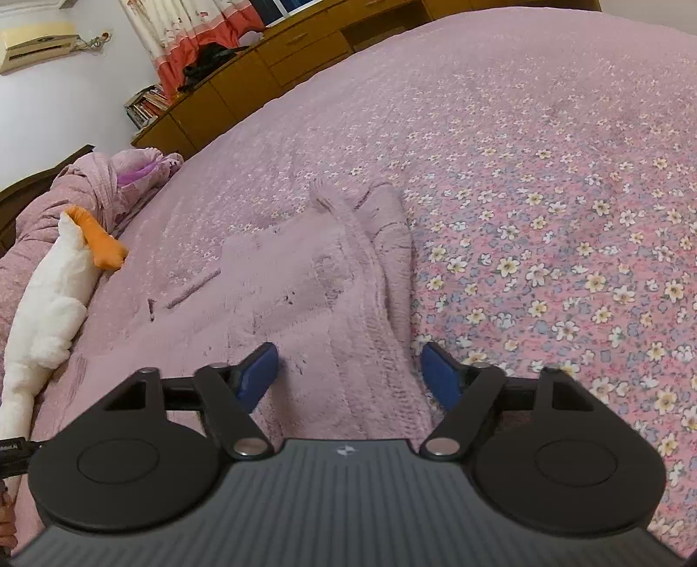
Query: Nearer to camera: the surface at x=153, y=207, or the surface at x=413, y=411?
Result: surface at x=413, y=411
Query: Depth of the bundled pink quilt seen at x=100, y=179 from the viewer, in cm? Leave out the unit.
Result: 94.0
Query: how far apart the surface at x=91, y=149 and the bundled pink quilt seen at x=100, y=179
Answer in cm. Leave out the unit.
Result: 105.3
Query: Find the distance between the surface at x=180, y=148 and the camera. Answer in cm. Leave out the unit.
Result: 211.1
Query: Does the surface at x=91, y=149 appear deeper in the image than the surface at x=155, y=417? Return a boolean.
Result: true
Query: What's the length of the vector from the surface at x=350, y=188 to the surface at x=180, y=148, in cm? Leave out the unit.
Result: 238.8
Query: Tell me the distance from the viewpoint to the surface at x=153, y=268. Answer in cm. Leave out the unit.
Result: 47.6
